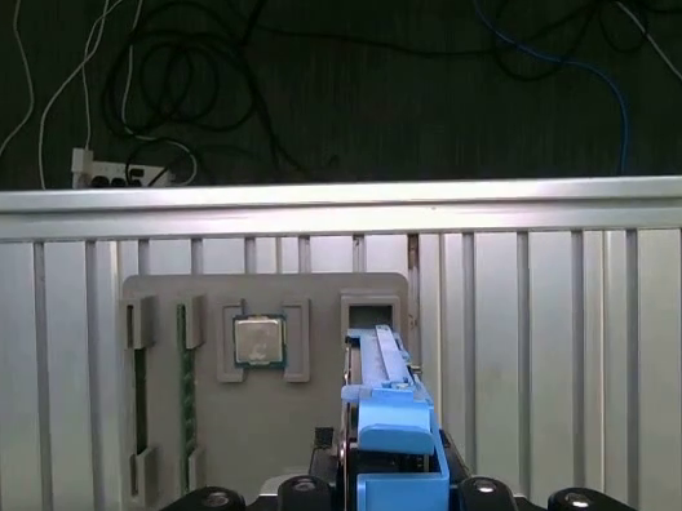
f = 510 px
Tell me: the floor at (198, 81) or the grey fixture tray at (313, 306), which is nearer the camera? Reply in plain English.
Between the floor at (198, 81) and the grey fixture tray at (313, 306), the one more in the foreground is the grey fixture tray.
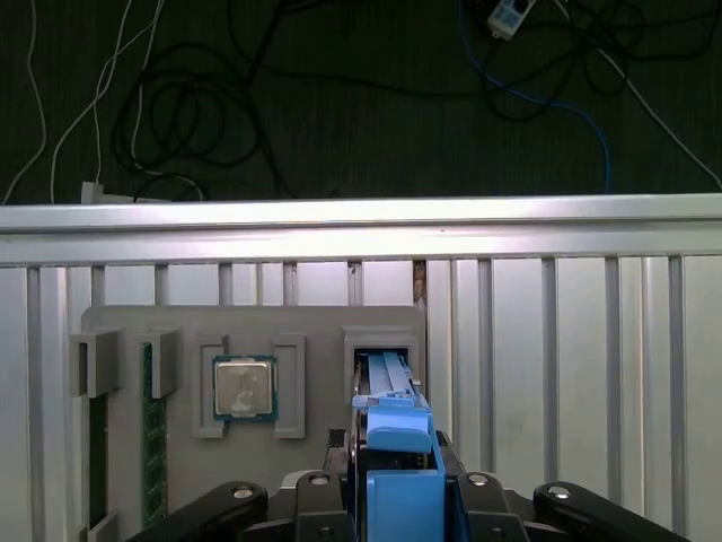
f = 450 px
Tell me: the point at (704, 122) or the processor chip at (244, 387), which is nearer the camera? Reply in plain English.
Between the point at (704, 122) and the processor chip at (244, 387), the one more in the foreground is the processor chip at (244, 387).
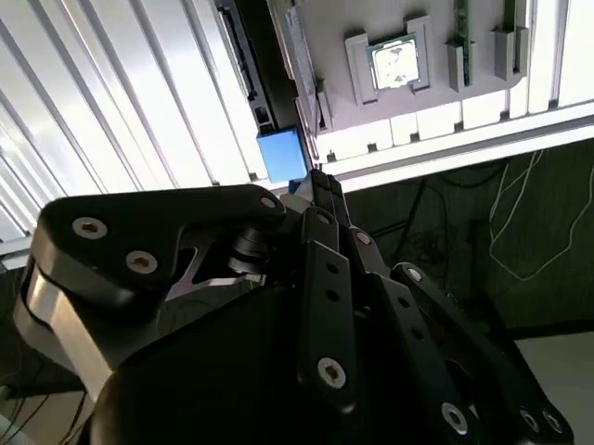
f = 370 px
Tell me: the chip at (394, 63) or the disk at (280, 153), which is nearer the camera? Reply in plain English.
Between the chip at (394, 63) and the disk at (280, 153), the one more in the foreground is the disk.
